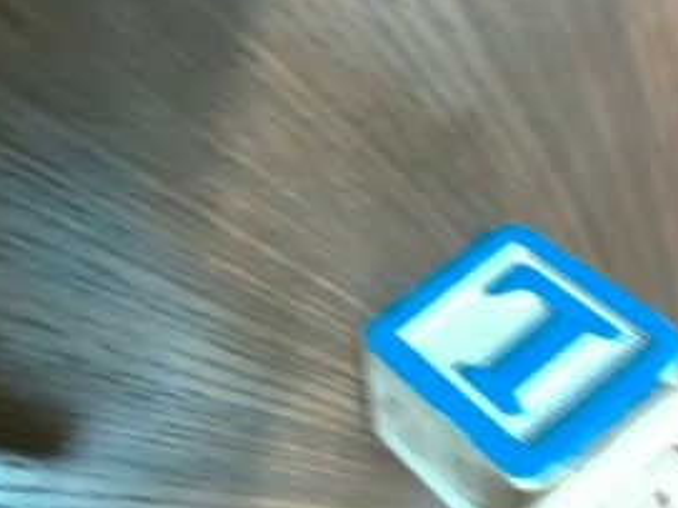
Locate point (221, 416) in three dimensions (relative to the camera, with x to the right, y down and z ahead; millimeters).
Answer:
(-15, 21, 104)

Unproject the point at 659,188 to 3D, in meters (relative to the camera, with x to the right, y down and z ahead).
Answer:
(0.057, -0.011, 0.158)

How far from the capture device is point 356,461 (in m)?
0.142

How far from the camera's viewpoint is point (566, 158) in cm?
12.5

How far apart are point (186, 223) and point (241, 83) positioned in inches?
0.58

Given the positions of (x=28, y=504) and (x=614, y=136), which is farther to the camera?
(x=614, y=136)

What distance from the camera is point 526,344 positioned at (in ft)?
0.359

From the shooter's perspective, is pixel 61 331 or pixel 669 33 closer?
pixel 61 331

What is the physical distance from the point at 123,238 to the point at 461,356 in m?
0.053

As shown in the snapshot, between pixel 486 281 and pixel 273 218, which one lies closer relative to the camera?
pixel 273 218

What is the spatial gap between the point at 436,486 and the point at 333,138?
6.3 cm

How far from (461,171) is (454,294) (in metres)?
0.018

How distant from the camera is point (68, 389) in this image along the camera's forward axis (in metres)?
0.080

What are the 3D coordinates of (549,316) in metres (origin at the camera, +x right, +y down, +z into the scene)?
(0.027, 0.008, 0.111)

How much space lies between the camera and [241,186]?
3.19 inches

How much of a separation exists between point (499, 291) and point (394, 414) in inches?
0.93

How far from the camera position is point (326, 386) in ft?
0.388

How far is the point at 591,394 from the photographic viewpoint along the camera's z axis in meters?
0.104

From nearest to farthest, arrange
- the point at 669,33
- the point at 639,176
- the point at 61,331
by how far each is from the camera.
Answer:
the point at 61,331, the point at 669,33, the point at 639,176

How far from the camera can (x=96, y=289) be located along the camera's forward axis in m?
0.075

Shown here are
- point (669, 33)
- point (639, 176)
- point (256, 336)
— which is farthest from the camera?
point (639, 176)

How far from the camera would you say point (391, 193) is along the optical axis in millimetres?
100

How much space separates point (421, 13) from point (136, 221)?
3.5 cm
